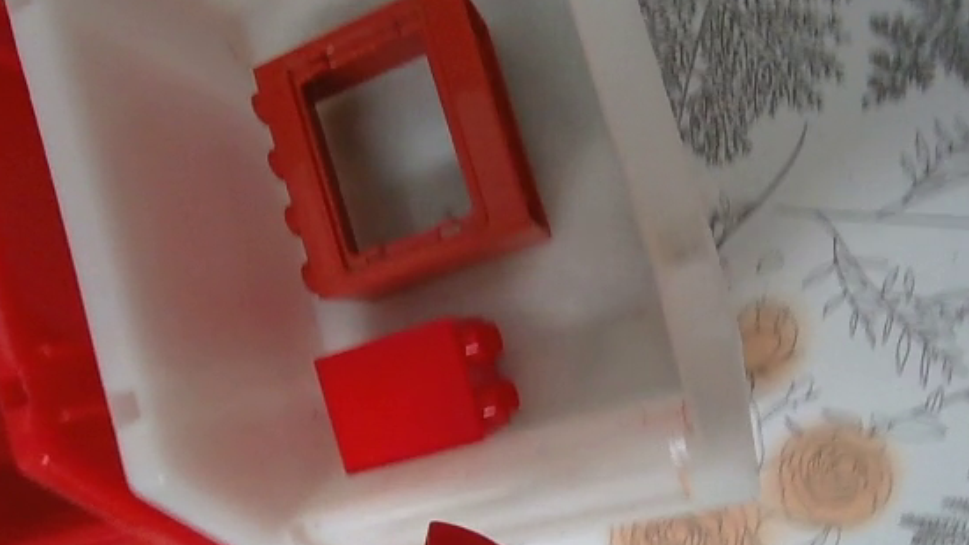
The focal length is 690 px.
Could you check if the red plastic bin located at (x=50, y=542) is to the left or right of the glossy red plastic brick located at (x=417, y=392) in this image?
Left.
Should the red plastic bin located at (x=50, y=542) go down or up in the frame in order to reach the glossy red plastic brick located at (x=417, y=392)?
Up.
To reach the white open-topped plastic bin located at (x=146, y=25), which way would the glossy red plastic brick located at (x=417, y=392) need to slide across the image, right or left?
Left.
Does the glossy red plastic brick located at (x=417, y=392) have a width below 6.7 centimeters?
Yep.
Relative to the photo, should the red plastic bin located at (x=50, y=542) be pushed down or up so it arrives at the white open-topped plastic bin located at (x=146, y=25)?
Up.
